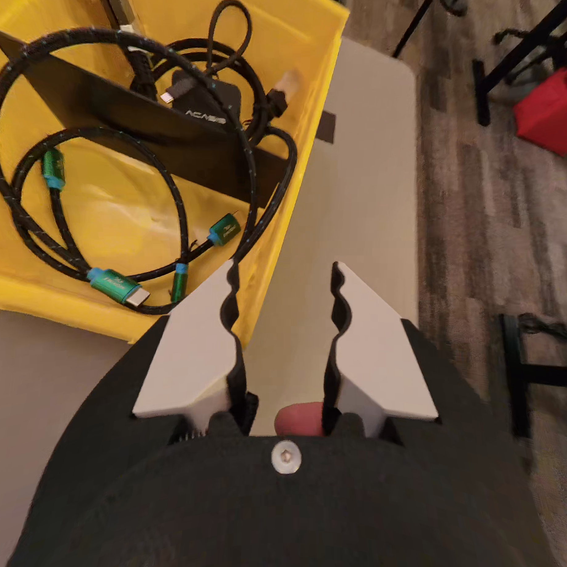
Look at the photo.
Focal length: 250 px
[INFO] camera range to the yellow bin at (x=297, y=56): 23.9 cm
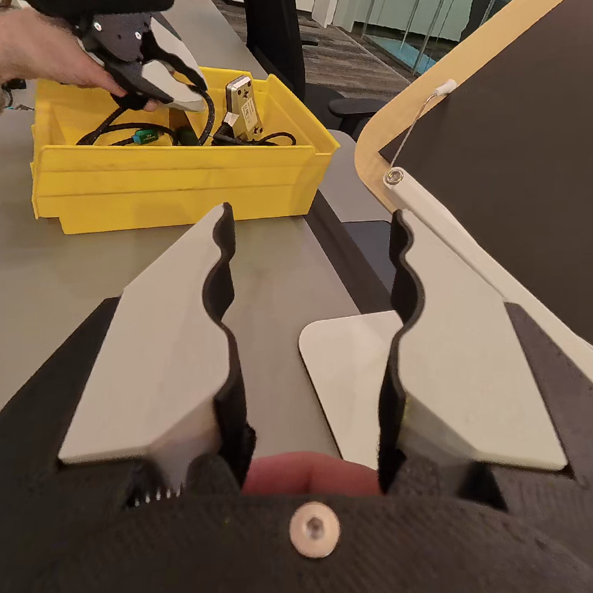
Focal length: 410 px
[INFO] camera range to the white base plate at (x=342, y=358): 36.4 cm
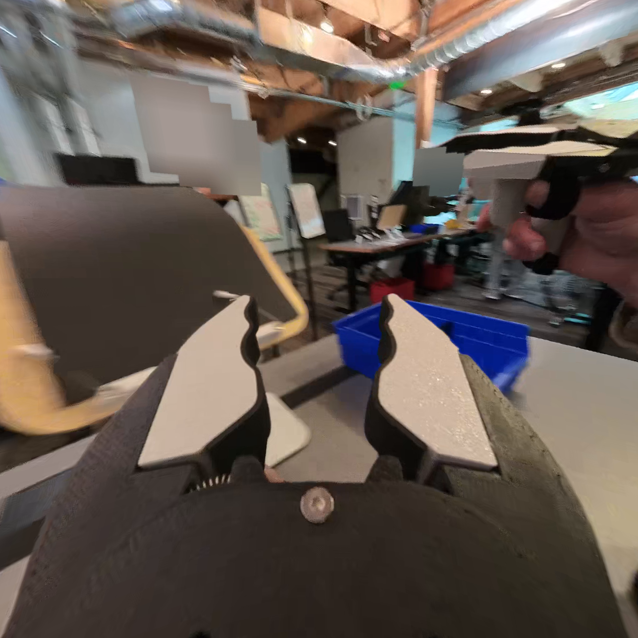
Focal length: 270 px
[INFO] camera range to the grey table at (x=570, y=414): 40.4 cm
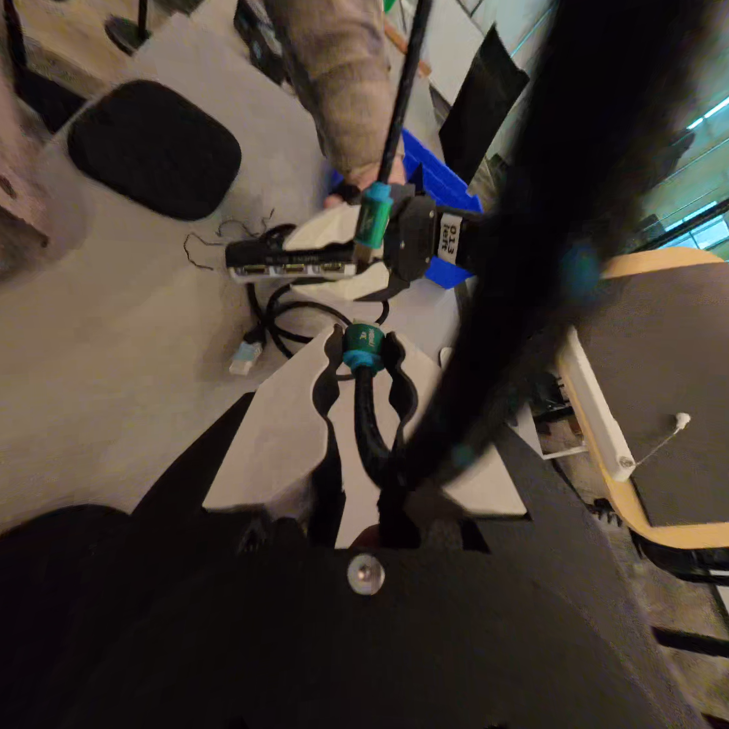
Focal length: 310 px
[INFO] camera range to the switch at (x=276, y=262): 21.1 cm
